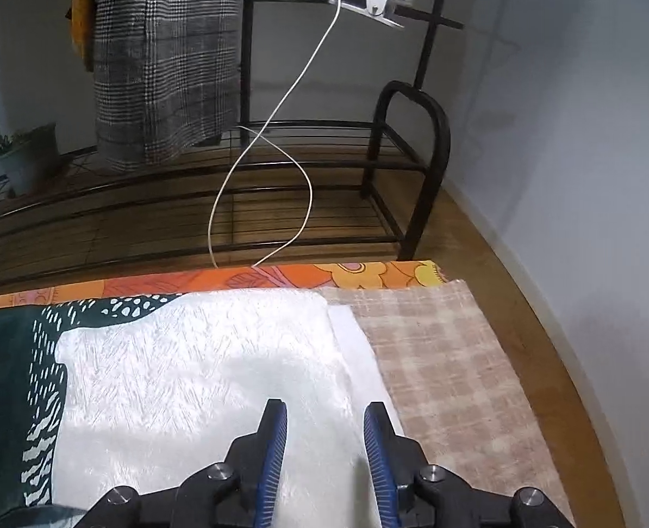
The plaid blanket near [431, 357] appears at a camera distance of 0.23 meters.
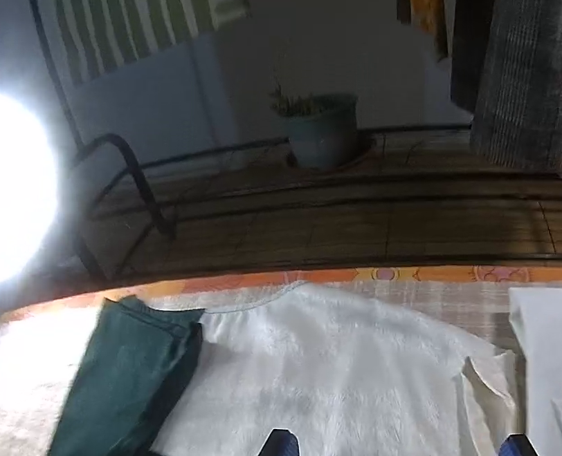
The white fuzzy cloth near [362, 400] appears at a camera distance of 0.29 meters.
